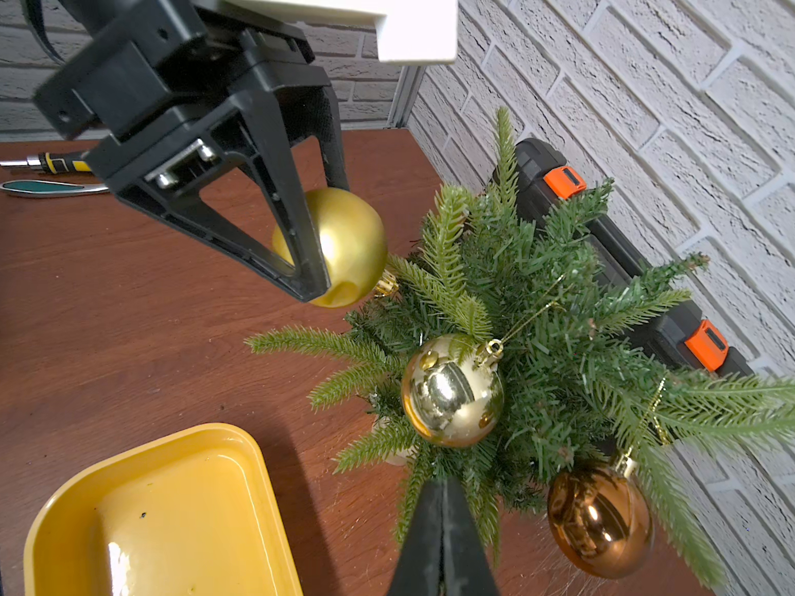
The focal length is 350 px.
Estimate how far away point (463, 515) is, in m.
0.078
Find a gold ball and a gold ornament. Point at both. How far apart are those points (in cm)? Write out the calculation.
Gold ball: at (348, 222), depth ≈ 17.2 cm
Gold ornament: at (602, 528), depth ≈ 16.3 cm
Difference across the image ≈ 18.3 cm
Depth difference = 17.2 − 16.3 = 0.9 cm
Straight-line distance = √(difference across the image² + depth difference²) = √(18.3² + 0.9²) = 18.3 cm
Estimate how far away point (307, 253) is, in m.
0.156
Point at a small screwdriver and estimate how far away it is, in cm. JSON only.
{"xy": [50, 163], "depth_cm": 44.8}
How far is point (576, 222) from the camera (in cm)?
23.6
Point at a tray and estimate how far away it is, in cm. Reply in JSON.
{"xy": [159, 532], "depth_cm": 33.6}
